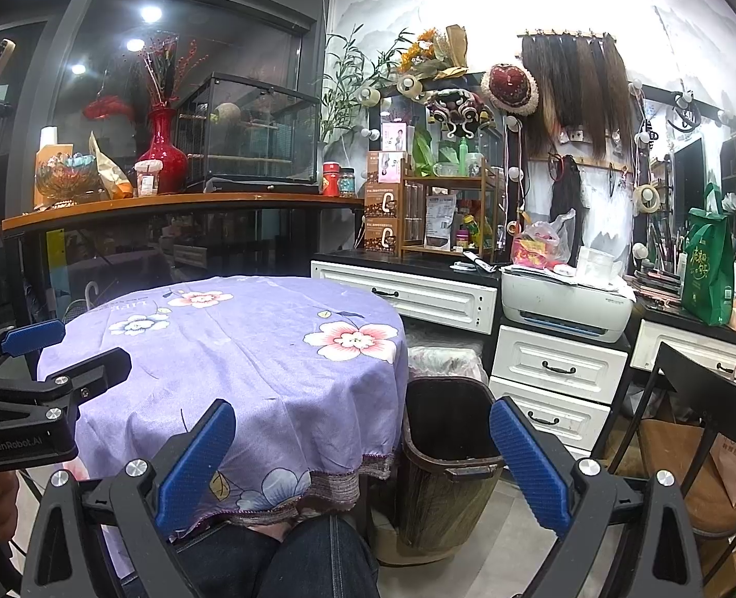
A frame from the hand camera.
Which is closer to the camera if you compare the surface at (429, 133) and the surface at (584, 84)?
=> surface at (584, 84)
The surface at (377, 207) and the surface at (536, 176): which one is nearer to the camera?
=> surface at (536, 176)
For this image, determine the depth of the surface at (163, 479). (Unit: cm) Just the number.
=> 6.0
